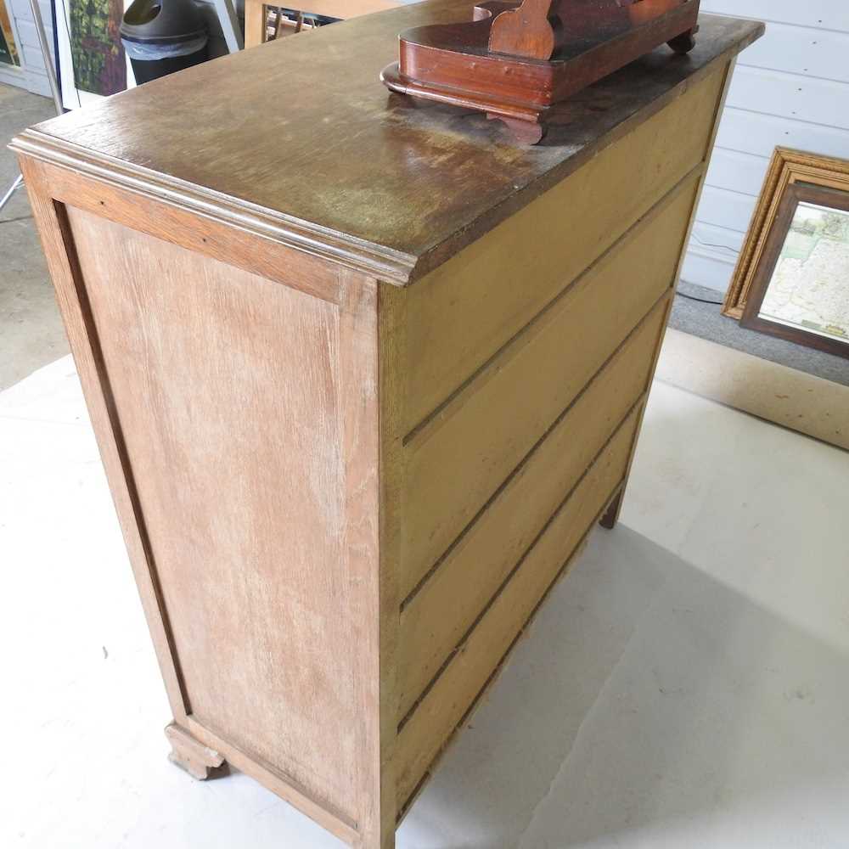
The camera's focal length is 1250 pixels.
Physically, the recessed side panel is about 0.76 m in length.
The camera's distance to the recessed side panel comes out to 1.59 m.
